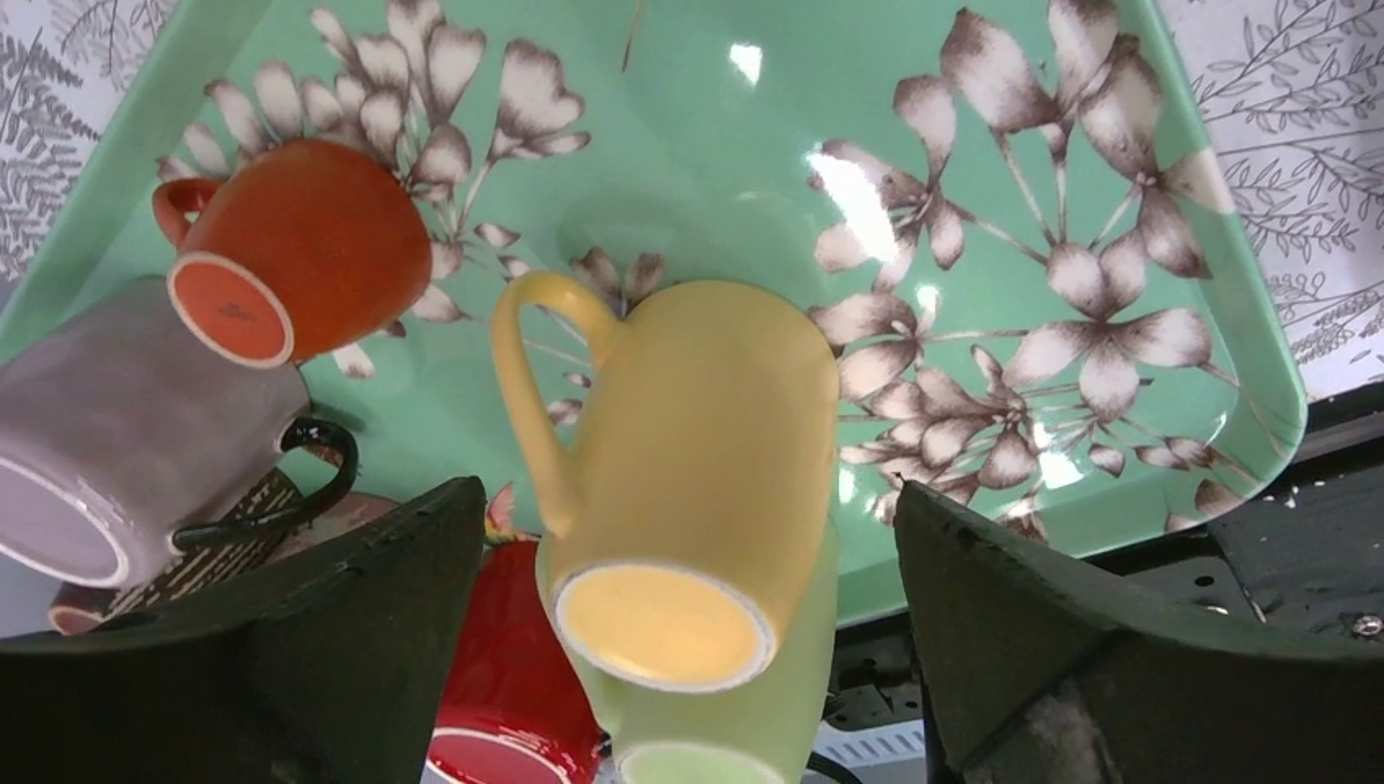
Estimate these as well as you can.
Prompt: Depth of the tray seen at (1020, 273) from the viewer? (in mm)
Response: 205 mm

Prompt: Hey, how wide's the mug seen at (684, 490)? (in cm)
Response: 8.1 cm

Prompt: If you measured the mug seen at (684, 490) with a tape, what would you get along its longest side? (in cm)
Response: 11.7 cm

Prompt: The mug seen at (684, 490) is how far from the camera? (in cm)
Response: 16.7 cm

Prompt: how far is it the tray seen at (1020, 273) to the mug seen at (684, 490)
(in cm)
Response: 12.0 cm

